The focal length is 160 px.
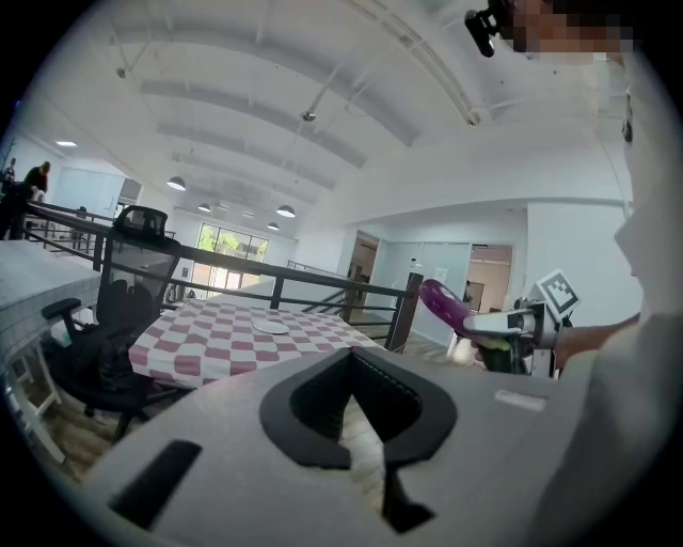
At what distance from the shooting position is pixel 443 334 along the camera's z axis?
3293mm

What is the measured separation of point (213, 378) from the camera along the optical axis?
36.0 cm

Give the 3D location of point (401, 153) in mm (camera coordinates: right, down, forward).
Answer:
(1118, -2331, 2668)

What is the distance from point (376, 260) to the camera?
5.007 metres

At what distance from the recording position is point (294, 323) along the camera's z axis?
2.988 ft

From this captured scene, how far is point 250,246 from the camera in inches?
231.13

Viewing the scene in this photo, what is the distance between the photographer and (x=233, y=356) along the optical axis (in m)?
0.450

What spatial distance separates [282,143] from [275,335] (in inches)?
173.94

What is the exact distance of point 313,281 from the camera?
127.2 cm

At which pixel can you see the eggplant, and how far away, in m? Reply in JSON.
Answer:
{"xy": [447, 301], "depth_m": 0.218}

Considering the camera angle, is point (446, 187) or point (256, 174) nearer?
point (446, 187)

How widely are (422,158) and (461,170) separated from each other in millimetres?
844

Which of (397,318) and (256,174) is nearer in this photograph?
(397,318)

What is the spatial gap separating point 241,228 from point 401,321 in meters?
6.502

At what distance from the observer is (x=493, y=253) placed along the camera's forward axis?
164.83 inches

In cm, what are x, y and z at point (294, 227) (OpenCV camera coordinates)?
(-214.7, -188.5, 651.7)

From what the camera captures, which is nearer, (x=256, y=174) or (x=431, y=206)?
(x=431, y=206)

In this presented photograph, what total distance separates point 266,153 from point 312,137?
162.9 cm
